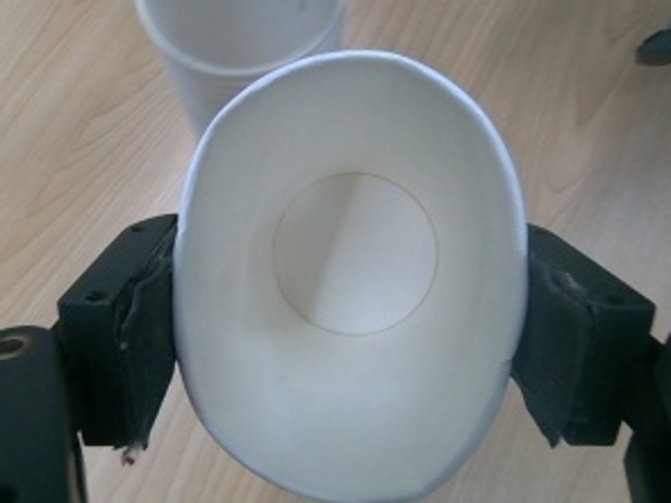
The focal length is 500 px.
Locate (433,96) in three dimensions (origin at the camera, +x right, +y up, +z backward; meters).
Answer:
(0.018, 0.029, -0.094)

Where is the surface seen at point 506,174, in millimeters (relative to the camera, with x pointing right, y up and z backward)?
(31, 14, -91)

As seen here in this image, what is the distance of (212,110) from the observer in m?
0.196

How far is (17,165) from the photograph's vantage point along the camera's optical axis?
0.249 meters

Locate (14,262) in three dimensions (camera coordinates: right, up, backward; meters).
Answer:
(-0.162, -0.006, -0.238)

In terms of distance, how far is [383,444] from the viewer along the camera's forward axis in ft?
0.302

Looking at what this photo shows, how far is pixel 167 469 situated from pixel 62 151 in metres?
0.171

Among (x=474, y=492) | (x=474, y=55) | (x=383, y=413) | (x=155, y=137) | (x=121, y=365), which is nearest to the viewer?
(x=121, y=365)

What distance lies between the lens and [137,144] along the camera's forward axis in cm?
25.5

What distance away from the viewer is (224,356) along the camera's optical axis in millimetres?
96

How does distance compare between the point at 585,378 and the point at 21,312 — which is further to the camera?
the point at 21,312

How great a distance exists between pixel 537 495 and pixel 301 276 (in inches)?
6.97

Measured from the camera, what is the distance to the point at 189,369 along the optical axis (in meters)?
0.088

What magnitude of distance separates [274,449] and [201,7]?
4.84 inches

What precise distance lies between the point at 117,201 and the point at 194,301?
181 millimetres

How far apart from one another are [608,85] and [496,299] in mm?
239

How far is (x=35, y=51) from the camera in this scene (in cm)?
26.4

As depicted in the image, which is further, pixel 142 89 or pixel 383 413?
pixel 142 89

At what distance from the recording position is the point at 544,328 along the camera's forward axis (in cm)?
8.5

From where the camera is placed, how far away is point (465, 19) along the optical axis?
28.3 centimetres

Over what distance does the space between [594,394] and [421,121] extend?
0.058 metres

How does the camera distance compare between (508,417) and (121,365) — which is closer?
(121,365)

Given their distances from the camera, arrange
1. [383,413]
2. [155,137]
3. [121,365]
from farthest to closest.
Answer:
1. [155,137]
2. [383,413]
3. [121,365]
